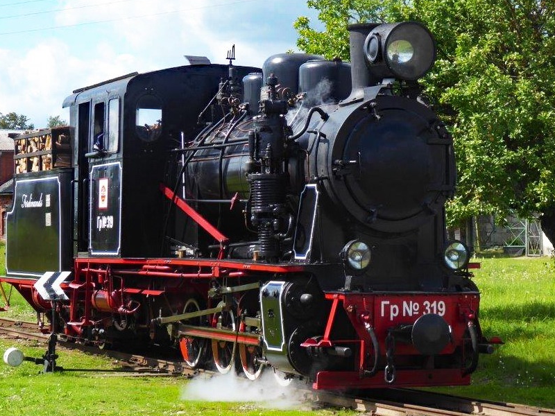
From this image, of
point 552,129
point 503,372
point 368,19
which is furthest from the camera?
point 368,19

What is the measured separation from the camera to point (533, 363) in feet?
34.8

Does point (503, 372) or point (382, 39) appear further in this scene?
point (503, 372)

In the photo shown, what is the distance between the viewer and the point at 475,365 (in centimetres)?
874

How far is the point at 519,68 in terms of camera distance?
1455 centimetres

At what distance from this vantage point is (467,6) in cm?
1446

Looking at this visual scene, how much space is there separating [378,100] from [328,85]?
36.9 inches

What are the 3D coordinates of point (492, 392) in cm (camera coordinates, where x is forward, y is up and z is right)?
(989, -214, 249)

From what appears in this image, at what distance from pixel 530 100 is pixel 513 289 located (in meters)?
6.87

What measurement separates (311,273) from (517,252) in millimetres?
38710

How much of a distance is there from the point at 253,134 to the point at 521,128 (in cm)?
611

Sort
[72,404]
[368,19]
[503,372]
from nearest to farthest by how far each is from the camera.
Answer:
1. [72,404]
2. [503,372]
3. [368,19]

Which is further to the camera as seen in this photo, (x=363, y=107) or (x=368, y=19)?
(x=368, y=19)

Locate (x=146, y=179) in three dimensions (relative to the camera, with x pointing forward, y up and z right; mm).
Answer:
(11262, 370, -1732)

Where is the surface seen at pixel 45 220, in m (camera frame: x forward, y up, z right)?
(13.15, -0.19, -3.57)

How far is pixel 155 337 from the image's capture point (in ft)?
38.3

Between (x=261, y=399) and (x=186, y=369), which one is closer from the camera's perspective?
(x=261, y=399)

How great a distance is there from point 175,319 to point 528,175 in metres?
6.66

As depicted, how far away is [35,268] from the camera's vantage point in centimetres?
1358

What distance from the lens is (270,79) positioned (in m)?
9.22

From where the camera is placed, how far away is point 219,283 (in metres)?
9.83

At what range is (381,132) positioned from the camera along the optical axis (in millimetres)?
8683

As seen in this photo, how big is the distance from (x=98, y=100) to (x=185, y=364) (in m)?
3.84
